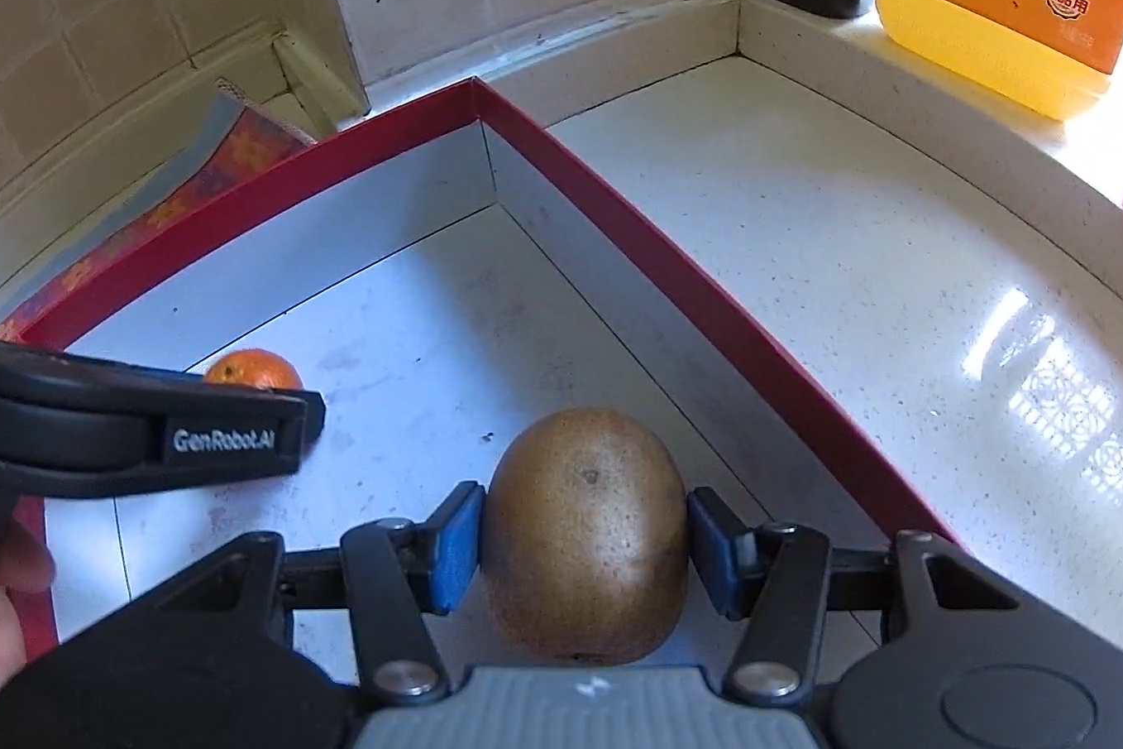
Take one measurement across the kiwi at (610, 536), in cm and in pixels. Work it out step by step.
Real size ~ 4.4 cm
Edge pixels: (481, 536), (685, 536)
Size in the image = 685 - 481 = 204 px
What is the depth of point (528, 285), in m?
0.244
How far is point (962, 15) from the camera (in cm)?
23.9
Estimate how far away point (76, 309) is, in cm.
18.0
